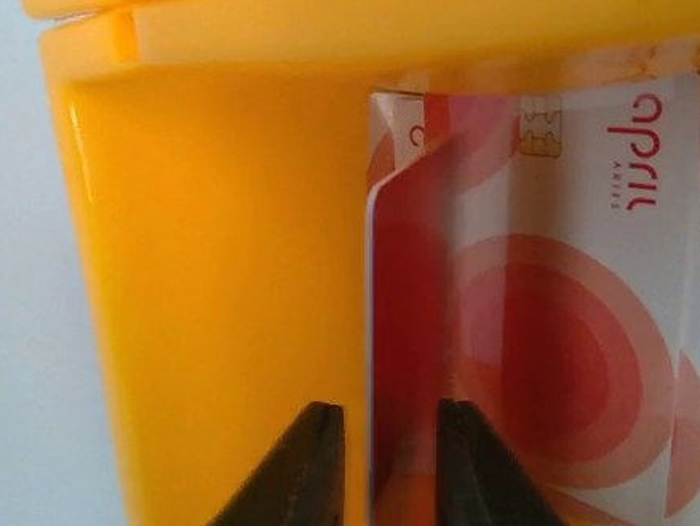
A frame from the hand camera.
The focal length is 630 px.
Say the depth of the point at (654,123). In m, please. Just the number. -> 0.096
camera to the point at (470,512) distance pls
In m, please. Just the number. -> 0.072
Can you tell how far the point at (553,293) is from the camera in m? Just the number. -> 0.117
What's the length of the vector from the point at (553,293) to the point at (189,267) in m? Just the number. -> 0.073
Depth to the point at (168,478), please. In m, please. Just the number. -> 0.139
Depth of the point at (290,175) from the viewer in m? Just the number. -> 0.141
